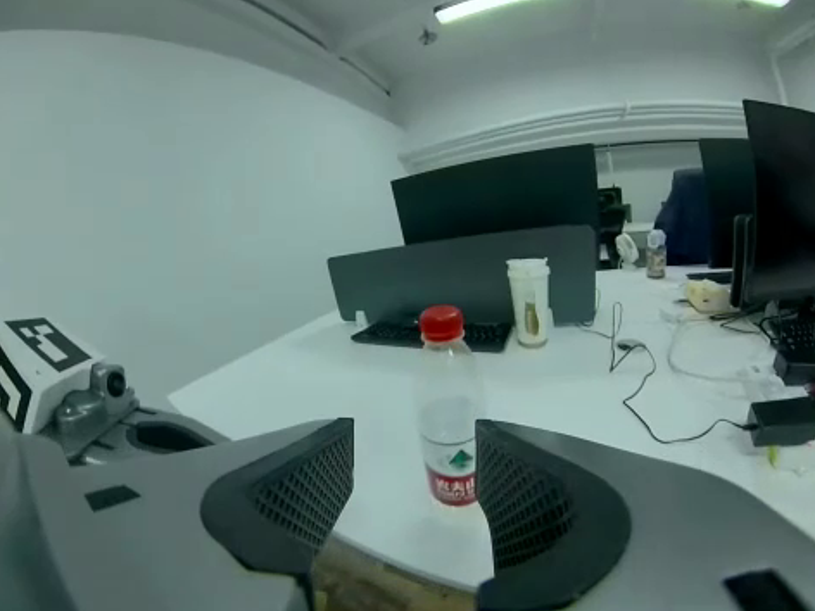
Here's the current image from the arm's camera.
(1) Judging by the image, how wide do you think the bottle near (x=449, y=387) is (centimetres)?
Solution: It measures about 4.9cm.
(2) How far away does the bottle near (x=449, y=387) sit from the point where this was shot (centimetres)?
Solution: It's roughly 18.1cm from the lens.
